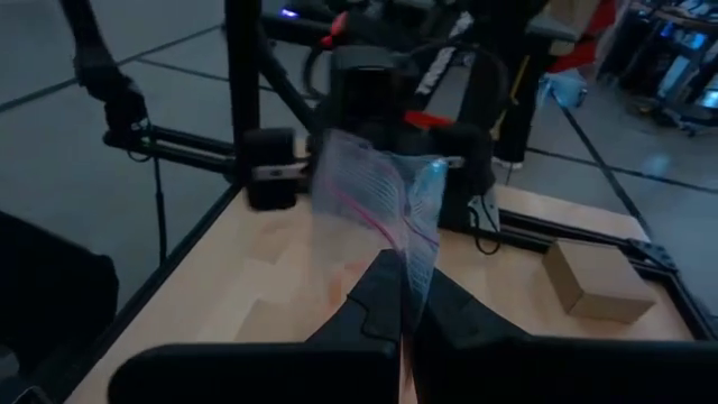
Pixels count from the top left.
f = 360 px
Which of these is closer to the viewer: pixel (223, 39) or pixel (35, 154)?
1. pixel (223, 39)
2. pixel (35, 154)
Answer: 2
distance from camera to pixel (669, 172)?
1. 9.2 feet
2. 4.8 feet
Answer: 1
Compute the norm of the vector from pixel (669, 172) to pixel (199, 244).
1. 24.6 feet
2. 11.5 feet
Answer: 2
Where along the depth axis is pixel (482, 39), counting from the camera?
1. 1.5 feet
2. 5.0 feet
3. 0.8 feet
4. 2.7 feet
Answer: 1
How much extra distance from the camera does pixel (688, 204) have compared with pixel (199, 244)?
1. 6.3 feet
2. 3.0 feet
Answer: 1
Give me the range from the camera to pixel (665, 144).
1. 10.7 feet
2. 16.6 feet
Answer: 1
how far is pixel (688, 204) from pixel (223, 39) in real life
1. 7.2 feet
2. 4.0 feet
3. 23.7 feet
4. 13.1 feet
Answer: 4
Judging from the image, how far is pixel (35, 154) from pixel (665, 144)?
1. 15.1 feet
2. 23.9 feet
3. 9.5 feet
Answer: 1
